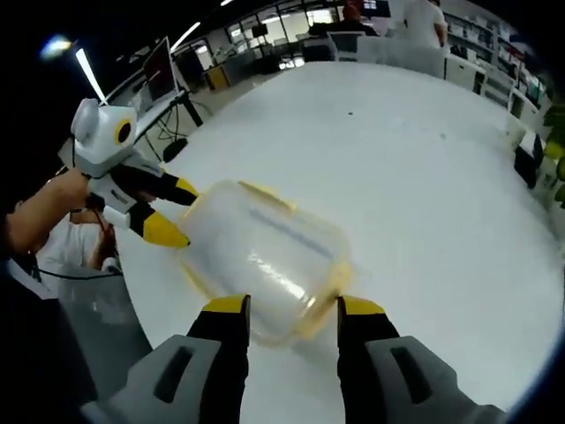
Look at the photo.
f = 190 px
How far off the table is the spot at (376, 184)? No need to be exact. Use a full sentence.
Measured up from the table, the spot at (376, 184) is at 0 millimetres.

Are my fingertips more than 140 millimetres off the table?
nope

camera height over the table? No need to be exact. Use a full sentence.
The camera is 199 millimetres above the table.

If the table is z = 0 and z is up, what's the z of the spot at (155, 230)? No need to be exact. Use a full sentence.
Measured up from the table, the spot at (155, 230) is at 110 millimetres.

